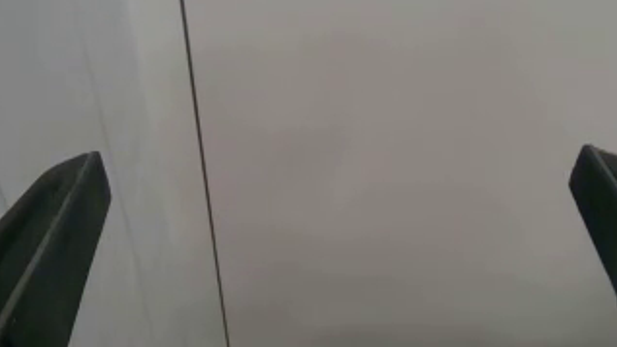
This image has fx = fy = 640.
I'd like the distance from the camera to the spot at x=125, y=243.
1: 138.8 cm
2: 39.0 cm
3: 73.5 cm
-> 2
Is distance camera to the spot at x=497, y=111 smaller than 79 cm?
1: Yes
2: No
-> 1
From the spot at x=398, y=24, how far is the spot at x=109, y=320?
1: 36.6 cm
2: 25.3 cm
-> 2
